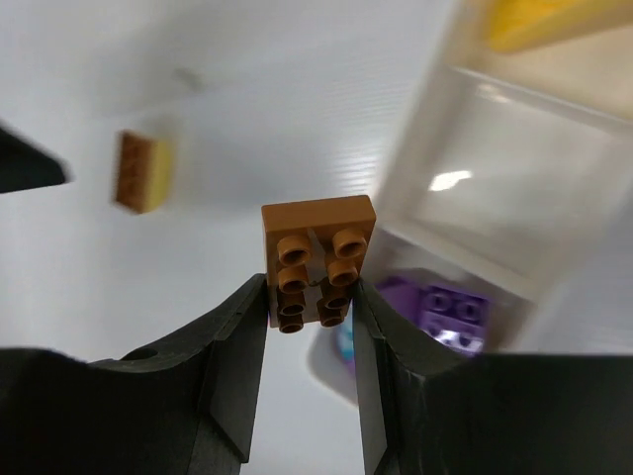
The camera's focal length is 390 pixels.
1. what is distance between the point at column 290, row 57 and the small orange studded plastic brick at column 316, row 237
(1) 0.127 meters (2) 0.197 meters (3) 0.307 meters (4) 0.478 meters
(2)
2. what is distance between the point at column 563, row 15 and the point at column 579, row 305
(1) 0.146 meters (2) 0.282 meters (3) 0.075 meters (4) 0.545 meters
(1)
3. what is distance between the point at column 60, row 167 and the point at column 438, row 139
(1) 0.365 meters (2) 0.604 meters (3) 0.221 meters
(3)
